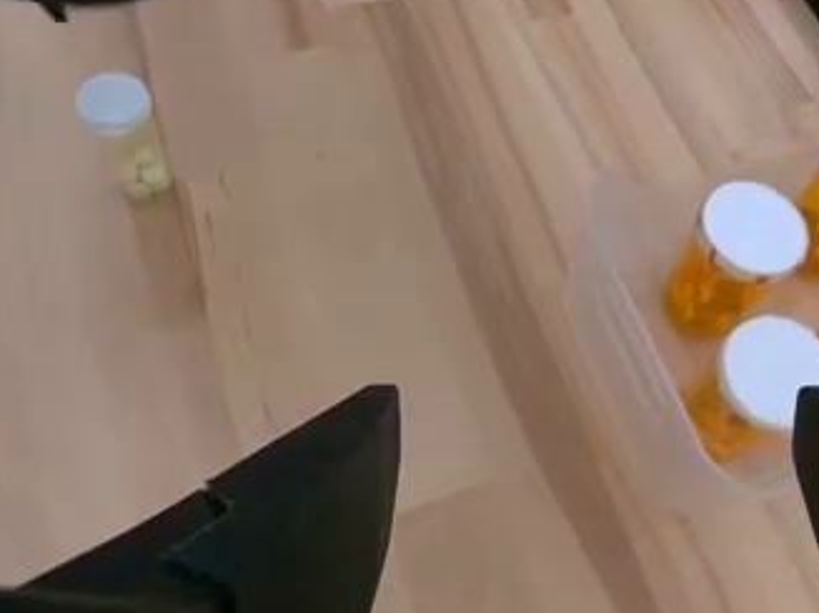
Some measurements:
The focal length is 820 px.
(1) Quick one: gripper-relative move to the bottle near column 116, row 98, all three components in cm? Roughly is fine.
Solution: Left by 17 cm; up by 1 cm; forward by 23 cm.
(2) Where's the white cap near column 772, row 356 relative to the claw, left or right?
Solution: Right.
(3) What is the depth gap between the gripper fingertips and the white cap near column 772, row 356, along the approach direction only in cm? Roughly is fine.
Solution: 19 cm.
